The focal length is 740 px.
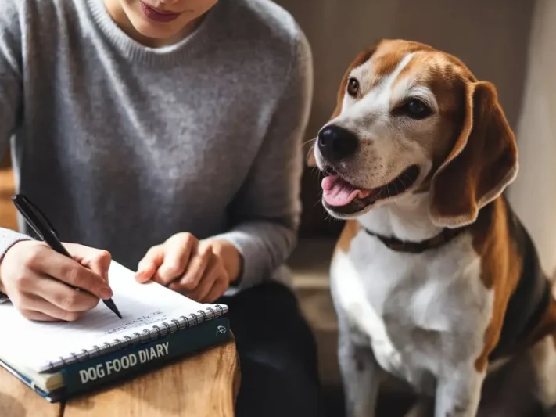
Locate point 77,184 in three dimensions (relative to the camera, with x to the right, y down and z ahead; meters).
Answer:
(-0.32, -0.04, 1.16)

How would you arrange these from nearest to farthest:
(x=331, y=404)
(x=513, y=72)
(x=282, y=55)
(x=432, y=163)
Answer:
(x=432, y=163)
(x=282, y=55)
(x=331, y=404)
(x=513, y=72)

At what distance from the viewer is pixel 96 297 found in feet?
2.50

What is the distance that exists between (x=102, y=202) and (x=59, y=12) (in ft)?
0.97

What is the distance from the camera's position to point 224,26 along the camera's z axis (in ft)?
3.80

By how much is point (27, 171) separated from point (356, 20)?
2.82 feet

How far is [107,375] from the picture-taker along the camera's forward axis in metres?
0.69

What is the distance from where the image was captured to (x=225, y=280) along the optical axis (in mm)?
968

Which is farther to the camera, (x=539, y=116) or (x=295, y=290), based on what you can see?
(x=539, y=116)

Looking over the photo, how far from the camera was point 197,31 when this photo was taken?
114 centimetres

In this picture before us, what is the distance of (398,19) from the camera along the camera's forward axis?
1697 mm

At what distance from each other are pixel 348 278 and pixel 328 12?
804mm

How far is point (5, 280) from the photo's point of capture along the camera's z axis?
78 cm

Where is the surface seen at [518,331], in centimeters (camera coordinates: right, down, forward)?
(37, 19, 116)

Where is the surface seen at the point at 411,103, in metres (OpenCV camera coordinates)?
(0.16, -0.12, 0.89)

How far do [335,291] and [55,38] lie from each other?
1.86ft

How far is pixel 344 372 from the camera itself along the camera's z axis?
121cm

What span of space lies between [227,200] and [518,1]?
2.93ft

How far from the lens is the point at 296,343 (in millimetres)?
1064

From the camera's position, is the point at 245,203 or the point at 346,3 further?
the point at 346,3

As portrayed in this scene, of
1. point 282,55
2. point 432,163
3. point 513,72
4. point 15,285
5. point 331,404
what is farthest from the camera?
point 513,72

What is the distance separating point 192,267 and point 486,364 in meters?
0.47
